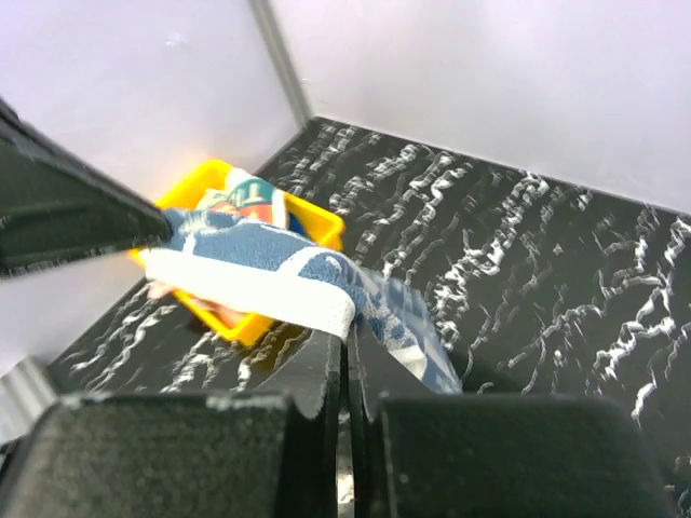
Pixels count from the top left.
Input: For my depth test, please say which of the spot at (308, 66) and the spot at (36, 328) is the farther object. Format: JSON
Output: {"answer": "spot at (308, 66)"}
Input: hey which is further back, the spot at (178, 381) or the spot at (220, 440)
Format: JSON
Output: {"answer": "spot at (178, 381)"}
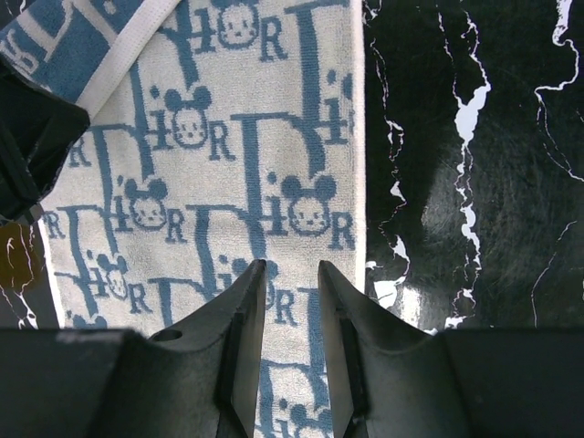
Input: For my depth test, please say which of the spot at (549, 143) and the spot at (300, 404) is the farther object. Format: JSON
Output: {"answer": "spot at (300, 404)"}
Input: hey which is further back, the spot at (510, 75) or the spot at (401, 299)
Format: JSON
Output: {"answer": "spot at (401, 299)"}
